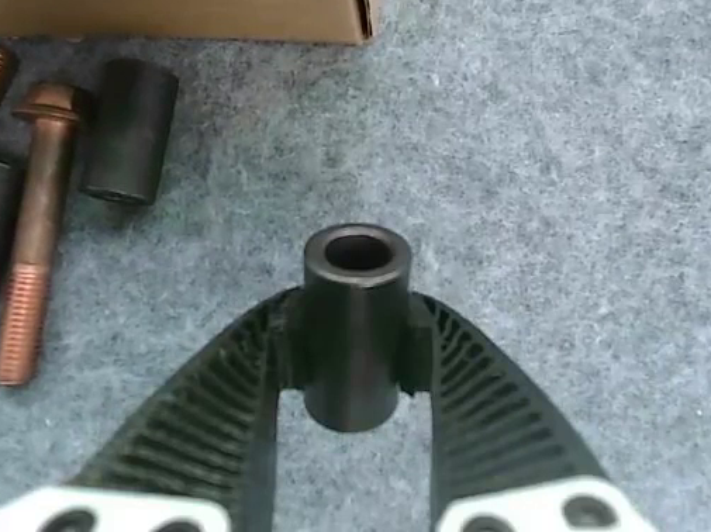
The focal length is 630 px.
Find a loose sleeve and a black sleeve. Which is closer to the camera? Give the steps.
Loose sleeve: at (130, 131), depth ≈ 16.4 cm
Black sleeve: at (355, 280), depth ≈ 10.6 cm
Depths: 10.6 < 16.4
Closer: black sleeve
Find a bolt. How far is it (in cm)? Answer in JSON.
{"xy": [38, 228], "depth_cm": 16.2}
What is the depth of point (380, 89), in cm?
17.7
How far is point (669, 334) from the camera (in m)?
0.163
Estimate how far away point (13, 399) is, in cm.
16.2
